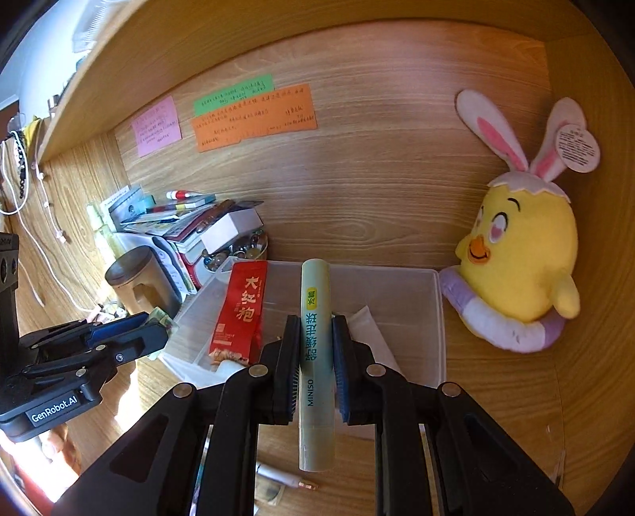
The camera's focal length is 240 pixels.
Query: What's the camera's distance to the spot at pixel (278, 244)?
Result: about 41.0 cm
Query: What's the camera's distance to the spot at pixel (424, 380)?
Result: about 20.9 cm
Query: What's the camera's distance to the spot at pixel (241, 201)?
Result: about 35.4 cm
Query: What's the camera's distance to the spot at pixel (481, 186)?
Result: about 24.9 cm
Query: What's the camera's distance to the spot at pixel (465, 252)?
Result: about 23.4 cm
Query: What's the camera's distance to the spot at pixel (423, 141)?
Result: about 24.8 cm
